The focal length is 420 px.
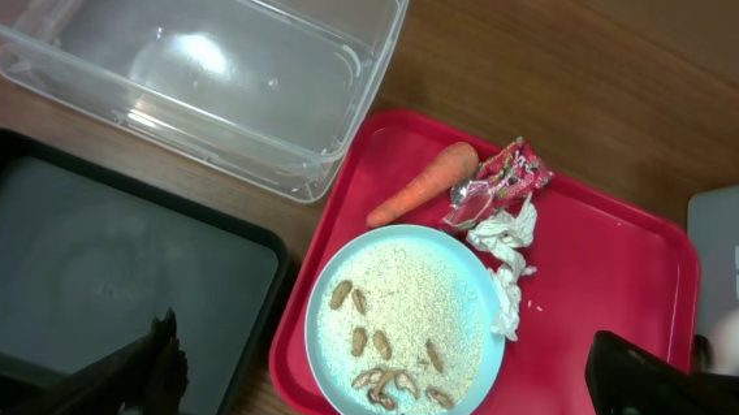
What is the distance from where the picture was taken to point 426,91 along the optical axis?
463mm

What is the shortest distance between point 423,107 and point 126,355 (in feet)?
1.36

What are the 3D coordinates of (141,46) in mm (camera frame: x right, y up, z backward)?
(-224, 159, -420)

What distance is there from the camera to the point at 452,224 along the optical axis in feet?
1.35

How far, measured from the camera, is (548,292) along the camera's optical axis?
0.43 meters

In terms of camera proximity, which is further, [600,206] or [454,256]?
[600,206]

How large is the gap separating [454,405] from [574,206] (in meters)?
0.25

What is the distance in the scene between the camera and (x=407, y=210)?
0.41 m

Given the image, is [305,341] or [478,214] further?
[478,214]

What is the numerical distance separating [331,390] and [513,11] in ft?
1.56

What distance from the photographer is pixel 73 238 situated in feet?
1.21

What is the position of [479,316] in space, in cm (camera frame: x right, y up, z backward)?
(10.5, -10.4, -39.9)

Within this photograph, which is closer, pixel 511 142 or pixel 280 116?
pixel 280 116

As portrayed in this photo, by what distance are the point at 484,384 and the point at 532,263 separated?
0.13 m

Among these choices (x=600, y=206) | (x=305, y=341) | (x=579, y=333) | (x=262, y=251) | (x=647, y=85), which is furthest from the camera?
(x=647, y=85)

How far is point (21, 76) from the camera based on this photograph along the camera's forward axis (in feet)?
1.29

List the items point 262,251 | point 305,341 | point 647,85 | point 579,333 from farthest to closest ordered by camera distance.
point 647,85, point 579,333, point 262,251, point 305,341

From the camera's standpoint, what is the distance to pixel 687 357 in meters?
0.42

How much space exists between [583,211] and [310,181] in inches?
11.81

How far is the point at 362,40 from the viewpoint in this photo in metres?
0.45

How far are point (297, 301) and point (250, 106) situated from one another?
0.647ft

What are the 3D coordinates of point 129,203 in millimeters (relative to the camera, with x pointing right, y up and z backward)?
(-213, 3, -381)

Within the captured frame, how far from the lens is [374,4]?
0.39 m
